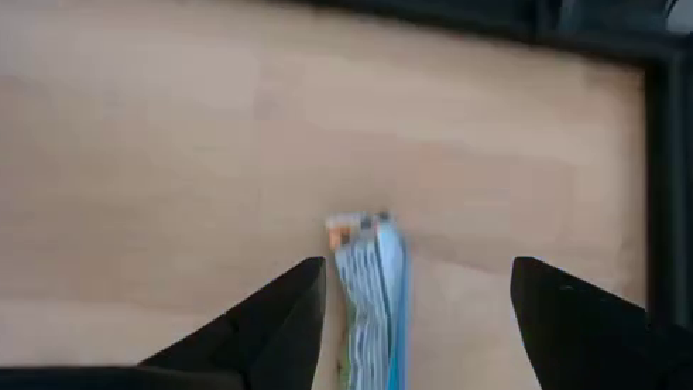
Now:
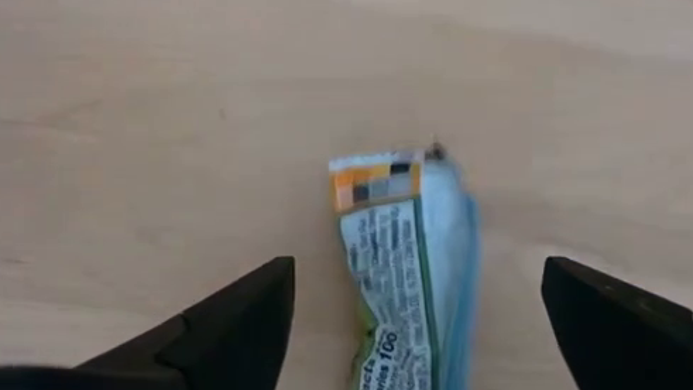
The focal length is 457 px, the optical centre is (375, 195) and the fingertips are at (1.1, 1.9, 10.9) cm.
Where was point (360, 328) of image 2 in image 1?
[347, 312]
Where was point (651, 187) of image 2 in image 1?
[501, 224]
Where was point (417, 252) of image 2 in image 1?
[377, 269]
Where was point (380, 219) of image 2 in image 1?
[357, 252]
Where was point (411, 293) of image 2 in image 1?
[375, 291]
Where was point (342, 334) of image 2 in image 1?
[336, 316]
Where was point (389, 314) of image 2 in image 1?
[363, 303]
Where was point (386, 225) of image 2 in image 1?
[360, 255]
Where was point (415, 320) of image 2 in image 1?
[379, 303]
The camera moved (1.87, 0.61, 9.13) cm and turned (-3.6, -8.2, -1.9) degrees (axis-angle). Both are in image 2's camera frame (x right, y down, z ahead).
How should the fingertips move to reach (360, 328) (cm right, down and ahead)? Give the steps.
Same point in image 1: (347, 312)
Lens distortion: small
With the camera's turn undone = (347, 312) rotated by (3.6, 8.2, 1.9) degrees = (409, 282)
Parallax in x = 409 − 360 = 49 px
Pixels from centre = 409 − 375 = 34 px
Depth = (focal length × move right − pixels from centre × move ahead) ÷ parallax = (457 × 1.87 − 34 × 9.13) ÷ 49 = (854.59 − 310.42) ÷ 49 = 544.17 ÷ 49 = 11.1 cm
Right of the camera = (x − centre x) × depth ÷ focal length = (360 − 375) × 11.1 ÷ 457 = -0.4 cm
Down from the camera = (y − centre y) × depth ÷ focal length = (328 − 195) × 11.1 ÷ 457 = 3.2 cm
From the fingertips = (right, down, depth) − fingertips = (-0.4, 3.2, 11.1) − (1.1, 1.9, 10.9) = (-1.5, 1.3, 0.2) cm
Would closing now pinch that exact spot? maybe
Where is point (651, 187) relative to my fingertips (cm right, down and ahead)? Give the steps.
Same point in image 1: (501, 224)
Lens distortion: small
With the camera's turn undone = (501, 224) rotated by (3.6, 8.2, 1.9) degrees = (574, 201)
Parallax in x = 574 − 651 = -77 px
Pixels from centre = 574 − 375 = 199 px
Depth = (focal length × move right − pixels from centre × move ahead) ÷ parallax = (457 × 1.87 − 199 × 9.13) ÷ (-77) = (854.59 − 1816.87) ÷ (-77) = -962.28 ÷ (-77) = 12.5 cm
Right of the camera = (x − centre x) × depth ÷ focal length = (651 − 375) × 12.5 ÷ 457 = 7.5 cm
Down from the camera = (y − centre y) × depth ÷ focal length = (187 − 195) × 12.5 ÷ 457 = -0.2 cm
From the fingertips = (right, down, depth) − fingertips = (7.5, -0.2, 12.5) − (1.1, 1.9, 10.9) = (6.4, -2.1, 1.6) cm
Would closing now pinch that exact spot? no
